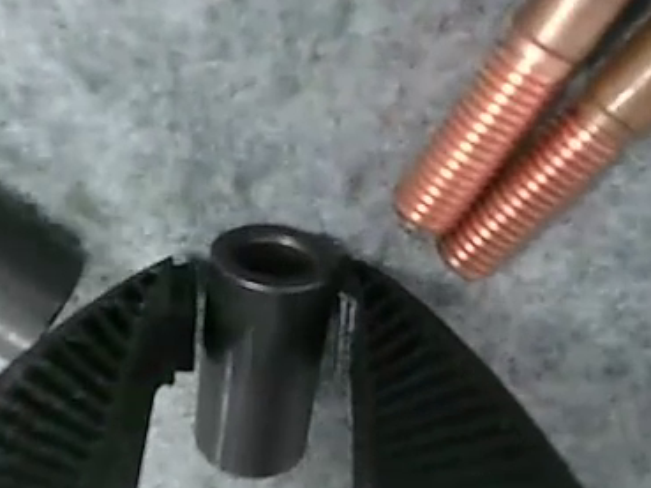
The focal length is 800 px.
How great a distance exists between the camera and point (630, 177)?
0.382 feet

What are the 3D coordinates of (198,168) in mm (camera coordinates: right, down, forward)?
(-19, -11, 117)

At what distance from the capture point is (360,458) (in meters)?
0.10

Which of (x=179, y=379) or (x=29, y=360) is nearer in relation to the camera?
(x=29, y=360)

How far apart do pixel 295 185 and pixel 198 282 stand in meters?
0.02

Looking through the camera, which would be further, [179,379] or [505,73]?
[179,379]

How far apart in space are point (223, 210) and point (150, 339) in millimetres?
23

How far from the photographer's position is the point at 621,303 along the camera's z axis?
0.416ft

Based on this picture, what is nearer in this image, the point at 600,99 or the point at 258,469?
the point at 600,99

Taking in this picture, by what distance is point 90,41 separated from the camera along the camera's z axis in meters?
0.11

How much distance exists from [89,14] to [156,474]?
0.08 metres

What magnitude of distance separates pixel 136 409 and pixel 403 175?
0.163ft

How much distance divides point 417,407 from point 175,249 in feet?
0.15

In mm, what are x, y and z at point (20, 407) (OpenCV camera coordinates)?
(-37, 20, 97)

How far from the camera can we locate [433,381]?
0.10 m

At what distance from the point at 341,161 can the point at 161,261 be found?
0.03 meters

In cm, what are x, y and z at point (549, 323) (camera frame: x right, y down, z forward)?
(3.4, 1.2, 12.9)

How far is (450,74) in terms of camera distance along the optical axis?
11.0cm

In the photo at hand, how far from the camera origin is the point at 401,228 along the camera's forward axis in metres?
0.12

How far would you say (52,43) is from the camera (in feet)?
0.35

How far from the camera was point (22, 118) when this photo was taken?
0.11 m
